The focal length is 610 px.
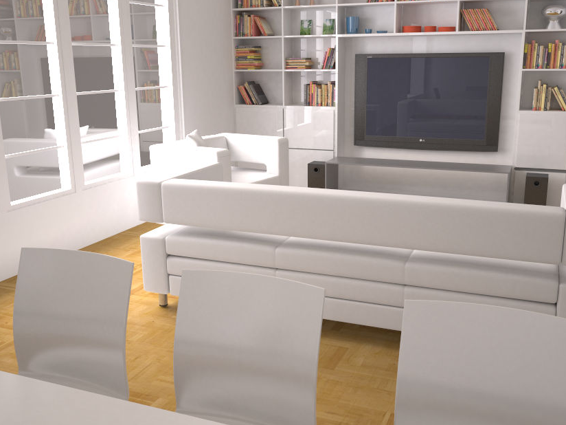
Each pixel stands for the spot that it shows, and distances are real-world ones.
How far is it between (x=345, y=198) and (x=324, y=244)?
1.25 feet

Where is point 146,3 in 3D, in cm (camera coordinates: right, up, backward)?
(-131, 201, -590)

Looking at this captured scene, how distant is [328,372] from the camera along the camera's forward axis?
313cm

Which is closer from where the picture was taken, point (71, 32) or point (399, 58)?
point (71, 32)

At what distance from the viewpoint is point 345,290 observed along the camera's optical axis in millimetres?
3373

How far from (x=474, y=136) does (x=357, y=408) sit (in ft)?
15.4

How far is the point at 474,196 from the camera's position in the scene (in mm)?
6948

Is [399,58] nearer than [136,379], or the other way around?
[136,379]

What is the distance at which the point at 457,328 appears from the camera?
1613 millimetres

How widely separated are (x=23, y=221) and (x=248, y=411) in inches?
134

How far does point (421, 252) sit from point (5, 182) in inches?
120

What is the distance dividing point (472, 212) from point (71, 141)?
344 cm

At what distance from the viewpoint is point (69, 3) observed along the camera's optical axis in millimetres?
4970

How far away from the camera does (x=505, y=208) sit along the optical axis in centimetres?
294

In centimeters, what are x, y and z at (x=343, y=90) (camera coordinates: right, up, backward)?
(72, 146, -725)

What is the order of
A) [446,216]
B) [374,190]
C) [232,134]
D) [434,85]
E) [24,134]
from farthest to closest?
1. [374,190]
2. [434,85]
3. [232,134]
4. [24,134]
5. [446,216]

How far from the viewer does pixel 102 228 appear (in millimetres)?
5515

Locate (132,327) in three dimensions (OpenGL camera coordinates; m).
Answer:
(-0.91, -0.69, -3.70)

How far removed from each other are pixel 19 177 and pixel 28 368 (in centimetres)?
281

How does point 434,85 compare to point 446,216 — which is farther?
point 434,85

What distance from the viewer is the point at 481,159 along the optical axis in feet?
22.6

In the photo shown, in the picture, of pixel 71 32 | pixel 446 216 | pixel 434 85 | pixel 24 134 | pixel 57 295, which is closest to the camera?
pixel 57 295

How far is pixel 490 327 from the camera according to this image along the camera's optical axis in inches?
62.5
